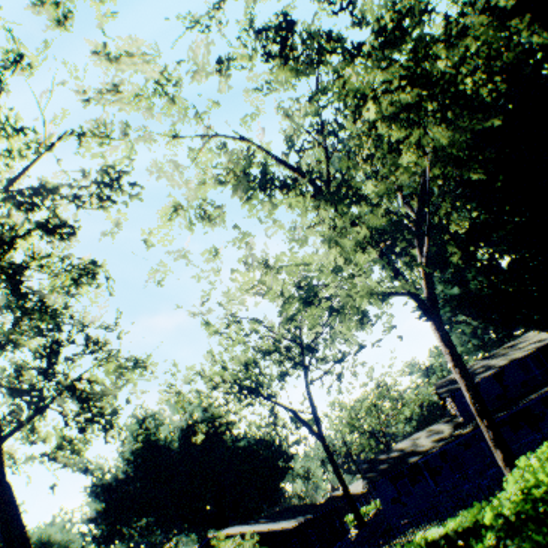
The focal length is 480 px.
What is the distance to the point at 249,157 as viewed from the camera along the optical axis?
19.2 m

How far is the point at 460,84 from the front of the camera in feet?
48.3

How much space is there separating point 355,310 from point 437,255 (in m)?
16.6

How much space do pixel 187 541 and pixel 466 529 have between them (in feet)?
204

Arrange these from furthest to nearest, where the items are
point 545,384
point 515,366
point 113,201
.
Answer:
point 515,366 > point 545,384 > point 113,201

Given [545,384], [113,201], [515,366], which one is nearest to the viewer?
[113,201]

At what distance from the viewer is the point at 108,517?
185 ft

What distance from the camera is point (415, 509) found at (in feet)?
128

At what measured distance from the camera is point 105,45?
14.6 metres

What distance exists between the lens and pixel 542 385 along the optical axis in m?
37.6

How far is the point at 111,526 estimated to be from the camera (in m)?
56.2

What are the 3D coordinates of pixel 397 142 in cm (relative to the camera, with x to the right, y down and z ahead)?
(574, -591, 2193)

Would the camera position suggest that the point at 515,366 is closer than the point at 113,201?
No

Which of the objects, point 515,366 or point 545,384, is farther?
point 515,366

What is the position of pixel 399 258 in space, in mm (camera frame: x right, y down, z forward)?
(8993, -1063, 33360)

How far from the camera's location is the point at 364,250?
1818 centimetres

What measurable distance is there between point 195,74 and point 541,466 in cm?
1861

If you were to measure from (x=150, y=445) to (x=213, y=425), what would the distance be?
38.6ft

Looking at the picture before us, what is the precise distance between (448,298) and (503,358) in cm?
1246

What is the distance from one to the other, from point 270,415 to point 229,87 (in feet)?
144

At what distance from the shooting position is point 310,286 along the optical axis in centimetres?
1887

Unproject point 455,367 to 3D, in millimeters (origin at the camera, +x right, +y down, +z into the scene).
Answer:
(7445, 3808, 18507)
